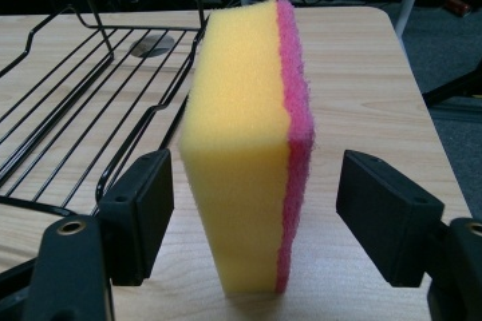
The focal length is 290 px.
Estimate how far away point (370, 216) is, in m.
0.084
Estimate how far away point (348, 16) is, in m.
0.318
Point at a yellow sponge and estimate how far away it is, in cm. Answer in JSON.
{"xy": [237, 149], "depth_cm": 6.2}
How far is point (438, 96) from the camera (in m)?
1.050
